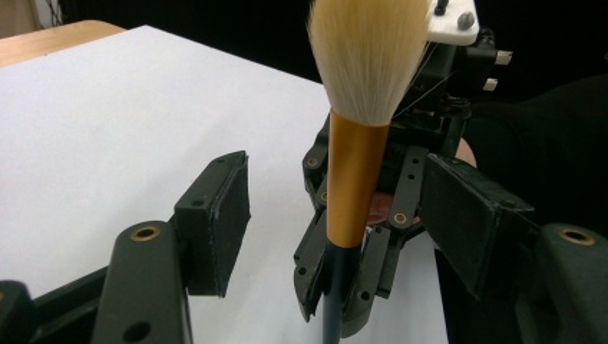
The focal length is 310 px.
How much farther from the camera is the spot at pixel x=198, y=101 than the spot at pixel x=118, y=230? Answer in a sentence.
The range offset of the spot at pixel x=198, y=101 beyond the spot at pixel x=118, y=230 is 16.3cm.
the spot at pixel x=165, y=263 further than 12cm from cam
Reply YES or NO.
NO
need distance the spot at pixel x=165, y=263 to the spot at pixel x=198, y=101
Answer in a sentence.
The vector from the spot at pixel x=165, y=263 to the spot at pixel x=198, y=101 has a length of 36.0cm.
When you look at this photo, can you tell me which of the two, the spot at pixel x=141, y=80 or the spot at pixel x=283, y=179, is positioned farther away from the camera that took it? Answer in a sentence.
Looking at the spot at pixel x=141, y=80 and the spot at pixel x=283, y=179, the one further back is the spot at pixel x=141, y=80.
How far are the spot at pixel x=416, y=260 and the spot at pixel x=118, y=230 from each other? Answer in a sentence.
Between the spot at pixel x=416, y=260 and the spot at pixel x=118, y=230, the distance is 24.8cm.
